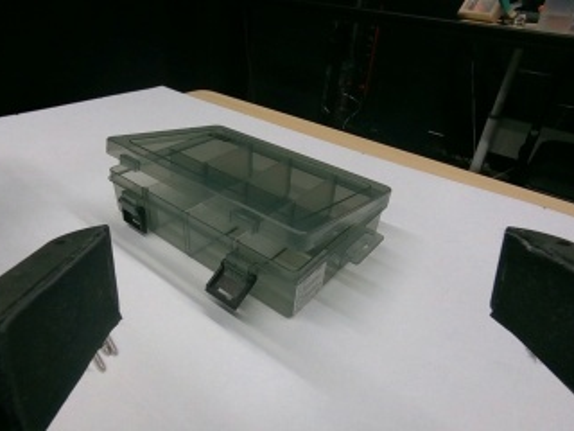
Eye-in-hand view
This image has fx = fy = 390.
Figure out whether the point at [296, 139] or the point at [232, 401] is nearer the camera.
The point at [232, 401]
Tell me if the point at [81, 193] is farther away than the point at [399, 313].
Yes
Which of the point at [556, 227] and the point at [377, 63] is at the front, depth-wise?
The point at [556, 227]
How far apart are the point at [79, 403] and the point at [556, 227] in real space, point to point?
41.0 centimeters
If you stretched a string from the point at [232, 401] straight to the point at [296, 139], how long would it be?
37.5 centimeters
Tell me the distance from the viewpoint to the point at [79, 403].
19.3 centimeters
